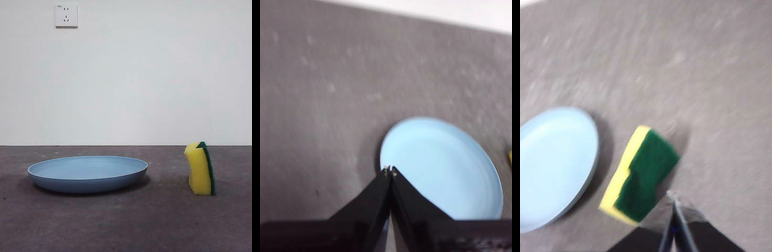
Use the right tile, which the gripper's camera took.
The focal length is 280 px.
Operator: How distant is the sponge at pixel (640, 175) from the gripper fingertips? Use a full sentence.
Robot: Distance from the claw tips to the sponge at pixel (640, 175) is estimated at 0.180 m.
